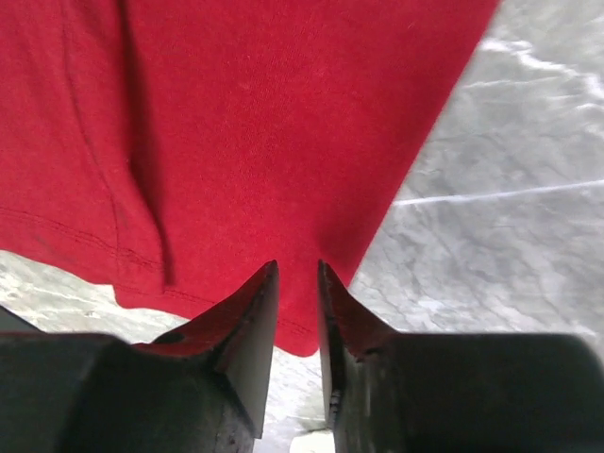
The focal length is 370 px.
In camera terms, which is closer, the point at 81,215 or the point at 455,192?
the point at 455,192

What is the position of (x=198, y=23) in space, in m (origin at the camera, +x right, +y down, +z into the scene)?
(-0.037, -0.068, 0.124)

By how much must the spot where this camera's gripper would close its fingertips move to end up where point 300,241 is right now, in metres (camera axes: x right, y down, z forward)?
(0.001, -0.011, 0.029)

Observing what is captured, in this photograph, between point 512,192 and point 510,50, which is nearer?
point 510,50

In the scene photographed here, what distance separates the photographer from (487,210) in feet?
0.50

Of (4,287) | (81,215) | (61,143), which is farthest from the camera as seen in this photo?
(4,287)

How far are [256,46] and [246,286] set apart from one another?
0.08 meters

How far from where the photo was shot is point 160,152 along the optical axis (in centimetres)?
16.2

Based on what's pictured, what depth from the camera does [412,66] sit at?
0.393ft

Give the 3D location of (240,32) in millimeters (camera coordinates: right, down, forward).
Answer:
(-23, -64, 123)

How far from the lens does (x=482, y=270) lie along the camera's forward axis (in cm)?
17.5

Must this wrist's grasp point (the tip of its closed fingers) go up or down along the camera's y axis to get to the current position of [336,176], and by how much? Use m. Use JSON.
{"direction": "up", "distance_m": 0.038}

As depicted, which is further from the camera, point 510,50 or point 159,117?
point 159,117

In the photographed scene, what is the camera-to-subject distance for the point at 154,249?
0.20m

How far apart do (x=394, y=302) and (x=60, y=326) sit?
26.0 cm

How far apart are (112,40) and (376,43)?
9.4 centimetres

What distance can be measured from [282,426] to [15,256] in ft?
0.85

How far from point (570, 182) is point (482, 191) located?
3.1 cm

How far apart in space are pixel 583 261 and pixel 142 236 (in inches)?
8.27

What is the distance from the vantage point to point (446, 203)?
0.504ft

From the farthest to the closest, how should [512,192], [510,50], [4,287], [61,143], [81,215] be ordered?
[4,287], [81,215], [61,143], [512,192], [510,50]

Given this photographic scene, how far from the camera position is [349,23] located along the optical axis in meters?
0.11

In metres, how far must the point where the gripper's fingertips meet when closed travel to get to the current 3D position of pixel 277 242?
0.04

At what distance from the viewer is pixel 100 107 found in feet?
0.49

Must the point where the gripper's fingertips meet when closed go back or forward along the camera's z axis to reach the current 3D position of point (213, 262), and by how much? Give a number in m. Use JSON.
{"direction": "forward", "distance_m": 0.051}

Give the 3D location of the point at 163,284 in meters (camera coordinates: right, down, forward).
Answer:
(-0.085, 0.035, 0.216)

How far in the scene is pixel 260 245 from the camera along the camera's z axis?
0.604ft
